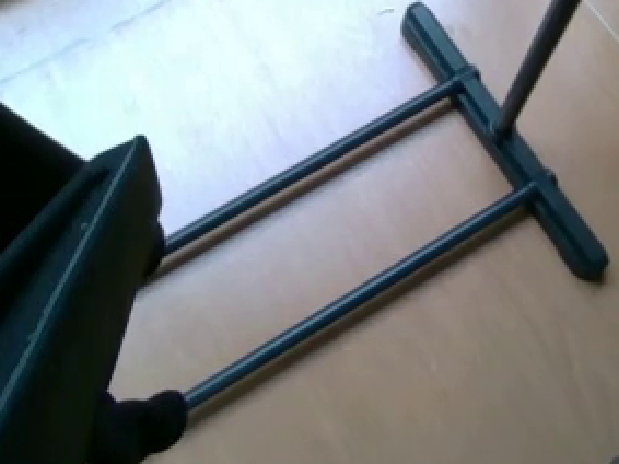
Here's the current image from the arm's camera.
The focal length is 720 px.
How far does the spot at pixel x=235, y=416 sit from the spot at pixel x=536, y=298? [millimetres] From the spot at pixel x=536, y=298 to the spot at pixel x=235, y=416 it is 355 mm.
Depth estimate for the spot at pixel x=206, y=211, please. [millimetres] The estimated depth of the spot at pixel x=206, y=211 from the camera is 844 mm.
Which is further into the scene, the spot at pixel x=219, y=25 or the spot at pixel x=600, y=287? In this photo, of the spot at pixel x=219, y=25 and the spot at pixel x=600, y=287, the more distant one is the spot at pixel x=219, y=25.
Camera-to-spot at pixel x=488, y=110 range? [millimetres] The camera depth at the spot at pixel x=488, y=110 is 838 mm.
What's the camera's distance to the spot at pixel x=536, y=298? [millimetres] Relative to the camera, the spot at pixel x=536, y=298 sits at a depth of 795 mm.
Tell me the distance from the viewpoint to the spot at pixel x=176, y=355. [millimetres] The camera depth at the spot at pixel x=176, y=355 is 805 mm.
What's the range from the camera to the spot at pixel x=235, y=416? [millimetres] Looking through the camera, the spot at pixel x=235, y=416 is about 782 mm away.
